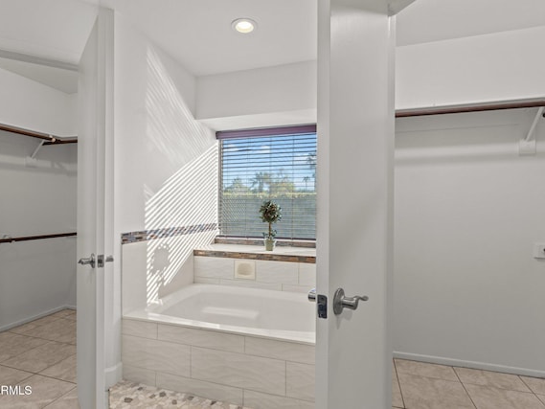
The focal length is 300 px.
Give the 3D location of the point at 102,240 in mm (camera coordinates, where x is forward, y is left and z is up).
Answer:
(1273, 740, -158)

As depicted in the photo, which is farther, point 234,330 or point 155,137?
point 155,137

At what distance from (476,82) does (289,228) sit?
190 cm

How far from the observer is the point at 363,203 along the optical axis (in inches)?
39.7

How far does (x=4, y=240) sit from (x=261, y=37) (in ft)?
8.31

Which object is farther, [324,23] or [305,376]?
[305,376]

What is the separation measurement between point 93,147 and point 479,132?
2.47 meters

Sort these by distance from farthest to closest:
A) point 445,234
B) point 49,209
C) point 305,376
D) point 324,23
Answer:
point 49,209 > point 445,234 > point 305,376 > point 324,23

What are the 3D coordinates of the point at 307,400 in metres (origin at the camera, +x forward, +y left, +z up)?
(1.53, -0.18, -1.01)

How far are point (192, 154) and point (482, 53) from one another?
2.40m

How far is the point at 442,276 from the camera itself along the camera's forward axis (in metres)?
2.24

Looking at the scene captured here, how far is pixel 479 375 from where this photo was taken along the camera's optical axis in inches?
81.3

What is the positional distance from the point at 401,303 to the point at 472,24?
2015mm

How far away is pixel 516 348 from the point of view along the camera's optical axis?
209 centimetres

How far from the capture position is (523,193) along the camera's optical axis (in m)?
2.08

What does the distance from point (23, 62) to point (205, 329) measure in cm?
226

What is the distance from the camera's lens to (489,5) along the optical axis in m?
1.80

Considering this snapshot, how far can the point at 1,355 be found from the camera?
2.12 metres

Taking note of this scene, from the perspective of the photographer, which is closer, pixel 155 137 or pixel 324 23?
pixel 324 23

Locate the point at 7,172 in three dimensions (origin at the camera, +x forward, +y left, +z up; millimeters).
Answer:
(2547, 2311, 275)

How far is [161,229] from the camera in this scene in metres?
2.34

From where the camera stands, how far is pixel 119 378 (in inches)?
74.5

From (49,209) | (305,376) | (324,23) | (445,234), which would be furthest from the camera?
(49,209)
